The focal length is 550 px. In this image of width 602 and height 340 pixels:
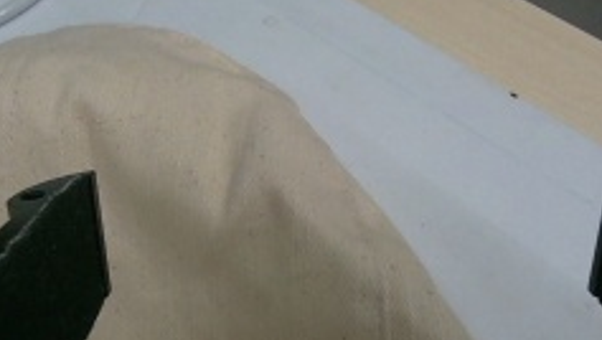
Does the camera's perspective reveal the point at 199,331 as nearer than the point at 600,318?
Yes

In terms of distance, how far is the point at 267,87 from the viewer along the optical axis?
15.6cm

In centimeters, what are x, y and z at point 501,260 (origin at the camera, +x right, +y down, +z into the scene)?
(6.3, 2.8, 17.3)

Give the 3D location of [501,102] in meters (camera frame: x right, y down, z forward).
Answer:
(0.075, -0.025, 0.207)

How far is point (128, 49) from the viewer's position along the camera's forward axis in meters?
0.150

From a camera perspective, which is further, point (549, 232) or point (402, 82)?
point (402, 82)

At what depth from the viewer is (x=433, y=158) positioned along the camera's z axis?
0.192 m

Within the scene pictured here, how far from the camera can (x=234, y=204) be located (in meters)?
0.135

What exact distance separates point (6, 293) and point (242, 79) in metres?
0.098

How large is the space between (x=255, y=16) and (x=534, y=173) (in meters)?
0.123

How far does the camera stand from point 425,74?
213 millimetres

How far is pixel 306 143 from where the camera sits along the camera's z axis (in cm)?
14.3

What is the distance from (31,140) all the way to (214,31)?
104 millimetres

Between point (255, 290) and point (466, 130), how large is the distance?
104 mm

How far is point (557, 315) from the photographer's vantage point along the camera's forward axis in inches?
6.48

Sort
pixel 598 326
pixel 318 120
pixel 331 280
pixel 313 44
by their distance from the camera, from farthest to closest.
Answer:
1. pixel 313 44
2. pixel 318 120
3. pixel 598 326
4. pixel 331 280

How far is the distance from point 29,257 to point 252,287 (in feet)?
0.238

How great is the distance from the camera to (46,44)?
0.480ft

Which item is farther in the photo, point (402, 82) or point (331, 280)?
point (402, 82)

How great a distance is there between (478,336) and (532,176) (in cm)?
6.2

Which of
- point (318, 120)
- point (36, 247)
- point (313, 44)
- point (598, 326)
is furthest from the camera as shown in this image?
point (313, 44)

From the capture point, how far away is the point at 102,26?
166mm

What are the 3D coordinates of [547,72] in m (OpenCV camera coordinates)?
(0.108, -0.043, 0.244)
